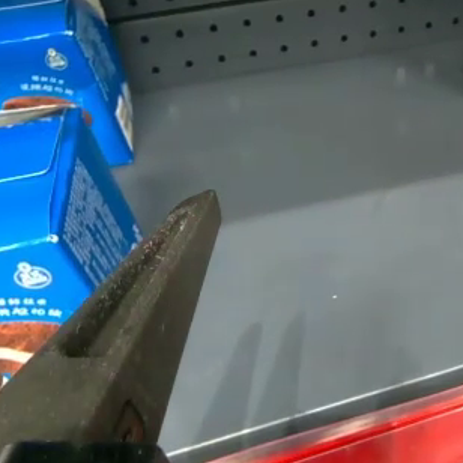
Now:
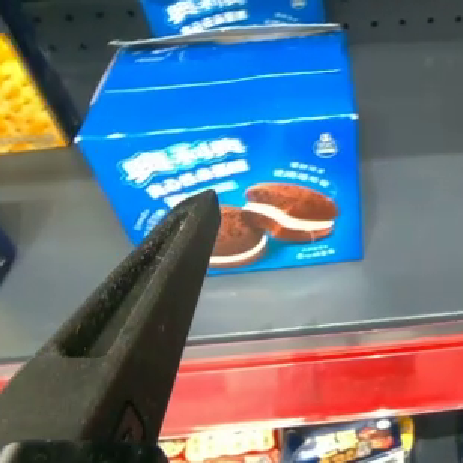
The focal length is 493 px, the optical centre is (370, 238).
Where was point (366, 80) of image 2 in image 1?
[177, 133]
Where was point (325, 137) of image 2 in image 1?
[25, 266]
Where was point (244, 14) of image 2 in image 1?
out of view
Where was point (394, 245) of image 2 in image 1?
[192, 347]
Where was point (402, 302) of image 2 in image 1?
[195, 425]
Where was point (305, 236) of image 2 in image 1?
hidden
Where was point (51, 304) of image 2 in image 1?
out of view
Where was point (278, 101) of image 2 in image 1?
out of view
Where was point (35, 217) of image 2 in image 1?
out of view
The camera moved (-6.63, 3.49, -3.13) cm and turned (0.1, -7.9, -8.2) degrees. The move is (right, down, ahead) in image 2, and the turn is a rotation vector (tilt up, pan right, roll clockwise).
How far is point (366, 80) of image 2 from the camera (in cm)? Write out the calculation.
Match in image 1: (177, 133)
Lens distortion: small
Corrected for the turn = (177, 133) rotated by (-0.1, 7.9, 8.2) degrees = (268, 117)
Parallax in x = 268 - 366 = -98 px
Pixels from centre = 268 - 370 = -102 px
Depth = (focal length · move right - pixels from centre · move ahead) / parallax = (493 · (-6.63) - (-102) · (-3.13)) / (-98) = (-3268.59 - 319.26) / (-98) = -3587.85 / (-98) = 36.6 cm
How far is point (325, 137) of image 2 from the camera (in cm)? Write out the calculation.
Match in image 1: (25, 266)
Lens distortion: small
Corrected for the turn = (25, 266) rotated by (-0.1, 7.9, 8.2) degrees = (117, 224)
Parallax in x = 117 - 325 = -208 px
Pixels from centre = 117 - 370 = -253 px
Depth = (focal length · move right - pixels from centre · move ahead) / parallax = (493 · (-6.63) - (-253) · (-3.13)) / (-208) = (-3268.59 - 791.89) / (-208) = -4060.48 / (-208) = 19.5 cm
